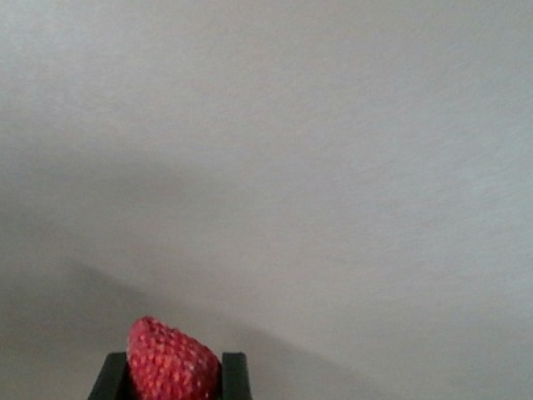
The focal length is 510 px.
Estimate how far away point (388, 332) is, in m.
0.200
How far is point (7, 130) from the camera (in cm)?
22.2
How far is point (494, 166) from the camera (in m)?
0.195
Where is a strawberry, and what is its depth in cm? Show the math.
Pixel: (175, 373)
Endpoints: (133, 386), (220, 381)
Size in pixels = sqrt((220 - 133)^2 + (386 - 381)^2) = 87 px
True size: about 2.4 cm
Distance from the camera = focal length * true size / size in pixels = 510 * 2.4 / 87 = 14.1 cm
